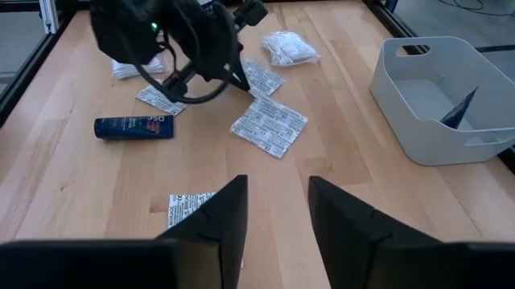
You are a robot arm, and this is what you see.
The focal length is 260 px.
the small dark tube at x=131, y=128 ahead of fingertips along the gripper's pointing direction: 253 mm
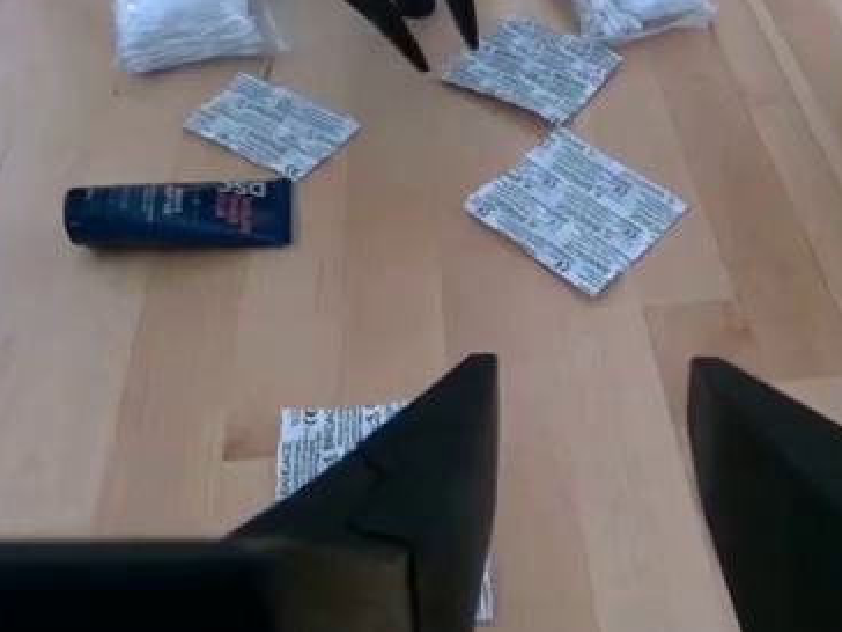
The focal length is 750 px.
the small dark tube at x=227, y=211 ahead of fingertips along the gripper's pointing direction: 263 mm
